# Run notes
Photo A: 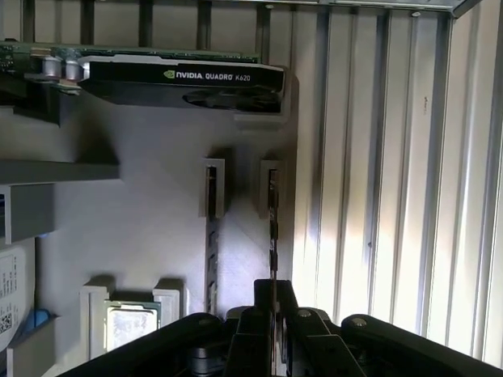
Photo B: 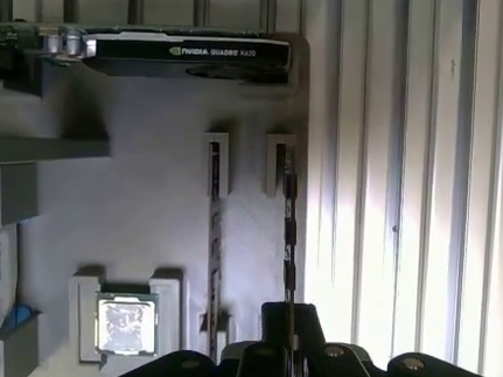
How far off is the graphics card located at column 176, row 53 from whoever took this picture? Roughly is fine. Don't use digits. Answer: one hundred ninety-four millimetres
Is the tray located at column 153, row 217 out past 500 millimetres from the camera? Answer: nope
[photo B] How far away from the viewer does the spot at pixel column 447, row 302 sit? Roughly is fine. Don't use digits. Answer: two hundred eighty-three millimetres
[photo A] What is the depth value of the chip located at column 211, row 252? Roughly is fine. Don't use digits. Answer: one hundred ninety-eight millimetres
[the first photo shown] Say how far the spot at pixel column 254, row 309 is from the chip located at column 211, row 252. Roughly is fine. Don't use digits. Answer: eighty-one millimetres
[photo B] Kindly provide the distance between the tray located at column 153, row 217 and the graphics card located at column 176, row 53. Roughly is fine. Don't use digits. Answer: one hundred thirteen millimetres
